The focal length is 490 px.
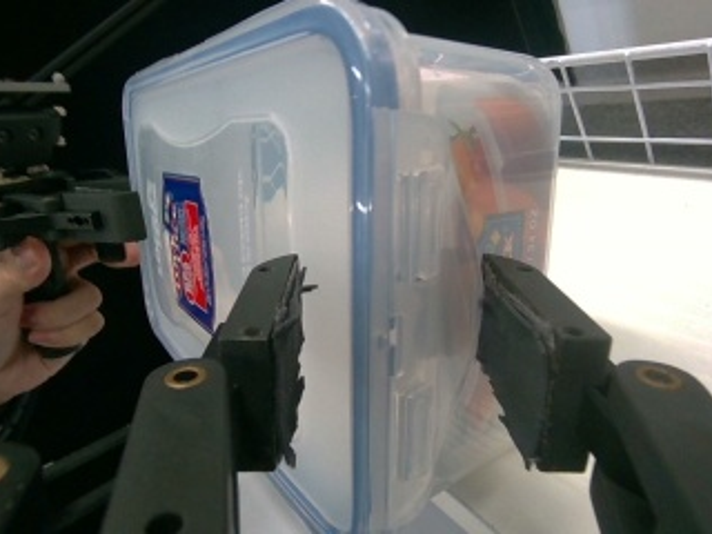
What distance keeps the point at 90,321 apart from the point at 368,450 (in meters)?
0.261

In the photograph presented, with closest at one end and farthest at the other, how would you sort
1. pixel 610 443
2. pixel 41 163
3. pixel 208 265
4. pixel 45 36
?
pixel 610 443
pixel 208 265
pixel 41 163
pixel 45 36

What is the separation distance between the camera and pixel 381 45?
0.083 m

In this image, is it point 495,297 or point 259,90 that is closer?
point 495,297

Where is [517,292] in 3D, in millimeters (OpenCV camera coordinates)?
(29, 5, 86)

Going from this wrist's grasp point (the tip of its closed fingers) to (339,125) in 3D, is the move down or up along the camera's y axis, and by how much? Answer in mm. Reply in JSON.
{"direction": "up", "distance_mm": 33}

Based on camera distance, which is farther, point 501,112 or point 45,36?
point 45,36

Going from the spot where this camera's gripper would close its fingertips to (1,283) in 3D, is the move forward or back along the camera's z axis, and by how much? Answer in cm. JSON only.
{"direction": "forward", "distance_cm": 13.7}

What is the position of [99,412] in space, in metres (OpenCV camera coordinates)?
(-0.612, 0.347, 1.137)

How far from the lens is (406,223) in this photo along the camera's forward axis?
9.0 cm

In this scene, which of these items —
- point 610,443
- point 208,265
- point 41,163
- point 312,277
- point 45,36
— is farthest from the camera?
point 45,36

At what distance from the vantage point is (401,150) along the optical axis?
8.6 centimetres

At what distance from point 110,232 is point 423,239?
0.185 m

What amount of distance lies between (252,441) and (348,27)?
7.1 cm

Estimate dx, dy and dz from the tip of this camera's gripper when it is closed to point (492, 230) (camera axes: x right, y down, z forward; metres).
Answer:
(0.025, -0.015, 0.003)

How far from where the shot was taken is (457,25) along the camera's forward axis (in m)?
1.231

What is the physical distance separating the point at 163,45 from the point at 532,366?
3.741 feet

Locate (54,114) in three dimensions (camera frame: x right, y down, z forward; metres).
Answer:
(-0.177, -0.089, 0.279)

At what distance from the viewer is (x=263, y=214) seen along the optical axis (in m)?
0.148

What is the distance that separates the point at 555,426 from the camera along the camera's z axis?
0.074 metres

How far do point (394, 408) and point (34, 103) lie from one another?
0.940 feet

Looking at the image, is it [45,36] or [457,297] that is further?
[45,36]

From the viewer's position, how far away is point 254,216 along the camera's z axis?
0.512 ft

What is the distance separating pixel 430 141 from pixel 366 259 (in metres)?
0.025

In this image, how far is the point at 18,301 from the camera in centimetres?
26.0

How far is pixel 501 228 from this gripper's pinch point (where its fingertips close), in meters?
0.033

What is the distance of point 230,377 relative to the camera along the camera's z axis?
0.232ft
